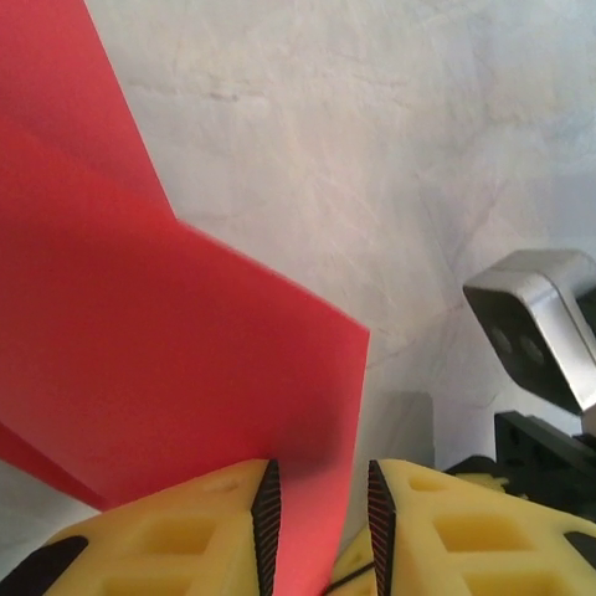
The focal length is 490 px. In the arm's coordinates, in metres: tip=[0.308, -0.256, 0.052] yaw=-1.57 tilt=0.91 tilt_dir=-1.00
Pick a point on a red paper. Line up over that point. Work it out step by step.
Red paper: at (116, 311)
Spot straight below the gripper: (217, 446)
Error right in the picture: about -0.026 m
Error up in the picture: about 0.033 m
Picture right, in the arm's axes = (cos(yaw), sin(yaw)) = (cos(-1.57), sin(-1.57)) = (0.001, -1.000)
Picture up, in the arm's axes = (-sin(yaw), cos(yaw)) = (1.000, 0.001)
Move = error right * picture right + error up * picture up = -0.026 * (0.001, -1.000) + 0.033 * (1.000, 0.001) = (0.033, 0.026) m
Target = tip + move = (0.308, -0.256) + (0.033, 0.026) = (0.341, -0.230) m
Distance to move = sqrt(0.033^2 + 0.026^2) = 0.042 m
Already lined up (within 0.02 m)? 0.042 >= 0.02, so no
